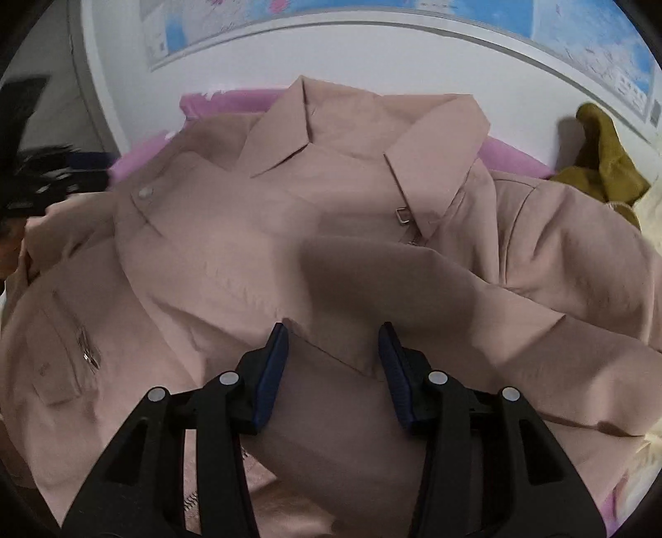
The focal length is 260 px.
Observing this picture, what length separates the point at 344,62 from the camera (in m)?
0.206

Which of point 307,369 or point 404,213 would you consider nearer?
point 307,369

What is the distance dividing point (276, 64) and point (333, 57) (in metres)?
0.082

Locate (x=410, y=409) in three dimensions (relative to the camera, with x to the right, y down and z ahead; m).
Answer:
(0.022, 0.040, 0.065)

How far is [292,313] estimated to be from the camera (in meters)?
0.121

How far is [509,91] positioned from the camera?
149mm

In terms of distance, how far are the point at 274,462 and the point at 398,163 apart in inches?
6.67

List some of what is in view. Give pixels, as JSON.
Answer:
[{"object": "dusty-pink jacket", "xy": [331, 215]}, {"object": "sleeve", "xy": [476, 314]}, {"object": "olive garment", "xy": [599, 165]}]

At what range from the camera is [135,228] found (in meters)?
0.144

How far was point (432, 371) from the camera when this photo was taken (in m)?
0.078

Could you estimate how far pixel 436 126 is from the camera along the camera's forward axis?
0.498ft

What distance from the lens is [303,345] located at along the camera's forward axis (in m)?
0.116

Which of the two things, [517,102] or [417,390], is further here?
[517,102]

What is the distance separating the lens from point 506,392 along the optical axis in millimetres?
61

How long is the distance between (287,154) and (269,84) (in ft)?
0.591

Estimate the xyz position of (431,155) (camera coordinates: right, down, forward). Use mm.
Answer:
(63, -77, 147)

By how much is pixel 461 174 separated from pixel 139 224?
229 mm

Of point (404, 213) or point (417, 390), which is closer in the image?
point (417, 390)
